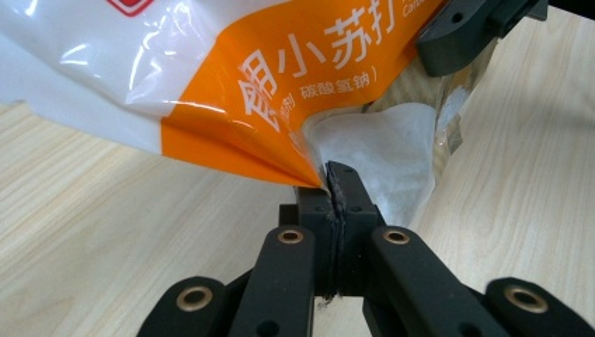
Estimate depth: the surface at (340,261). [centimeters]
8.2 cm
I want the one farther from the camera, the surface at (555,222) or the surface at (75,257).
the surface at (555,222)
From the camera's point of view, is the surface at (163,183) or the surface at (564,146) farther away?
the surface at (564,146)
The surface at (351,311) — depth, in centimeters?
15.2 cm
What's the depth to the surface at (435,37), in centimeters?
8.8 cm
